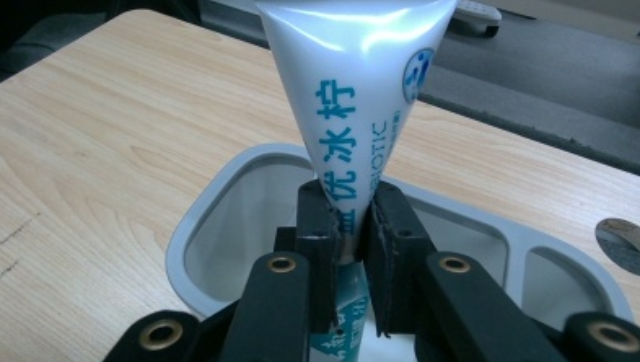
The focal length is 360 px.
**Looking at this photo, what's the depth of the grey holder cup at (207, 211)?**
0.133m

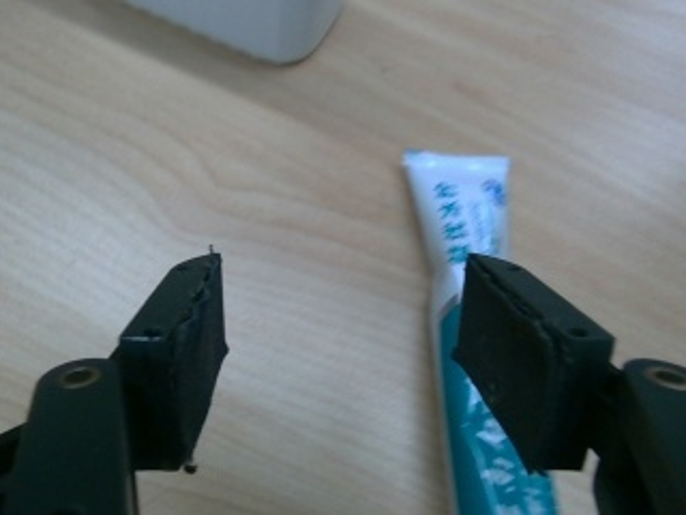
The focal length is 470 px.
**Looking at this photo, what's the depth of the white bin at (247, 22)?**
0.201m

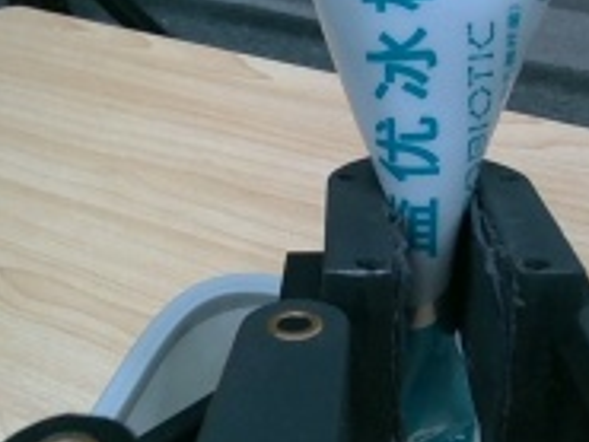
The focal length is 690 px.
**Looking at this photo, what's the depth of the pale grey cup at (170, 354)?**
0.169m

